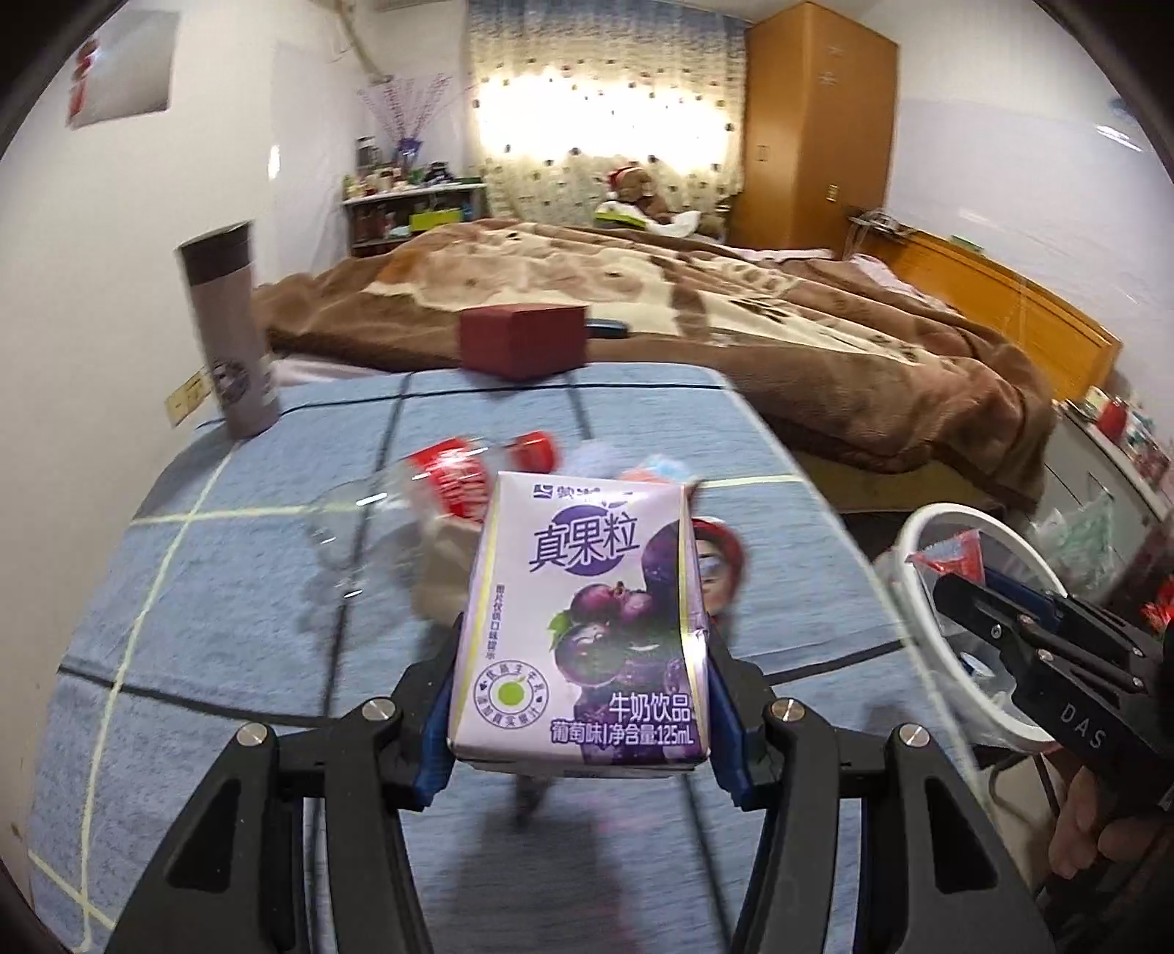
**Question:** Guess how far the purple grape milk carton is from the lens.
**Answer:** 8.4 cm

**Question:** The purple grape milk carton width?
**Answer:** 5.1 cm

